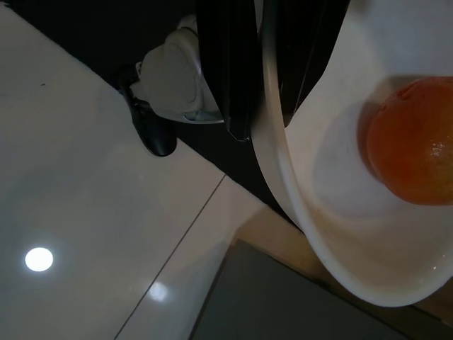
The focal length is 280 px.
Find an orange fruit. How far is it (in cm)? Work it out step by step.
Location: (409, 137)
Opposite edges: (409, 84), (409, 201)
Apparent size = 201 - 84 = 117 px
True size ≈ 5.3 cm
Distance from the camera = focal length · true size / apparent size = 280 · 5.3 / 117 = 12.7 cm
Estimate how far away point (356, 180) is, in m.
0.135
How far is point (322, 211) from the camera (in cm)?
12.8
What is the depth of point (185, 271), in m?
0.629
